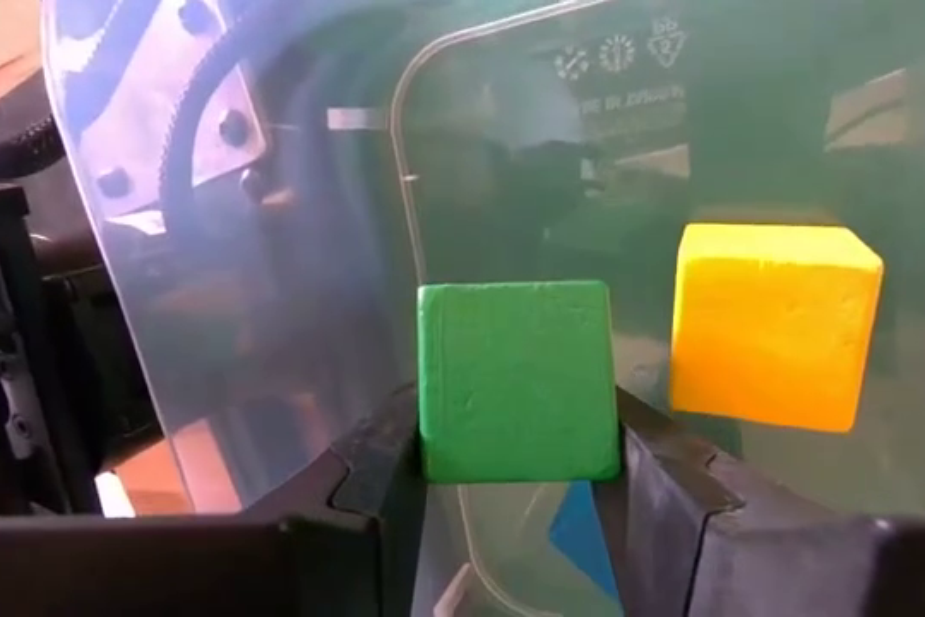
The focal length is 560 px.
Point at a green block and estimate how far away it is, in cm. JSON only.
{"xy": [516, 362], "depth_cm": 8.1}
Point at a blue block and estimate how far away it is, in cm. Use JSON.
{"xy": [578, 539], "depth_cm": 10.9}
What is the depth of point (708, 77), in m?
0.12
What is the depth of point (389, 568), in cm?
7.0
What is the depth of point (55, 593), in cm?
3.6
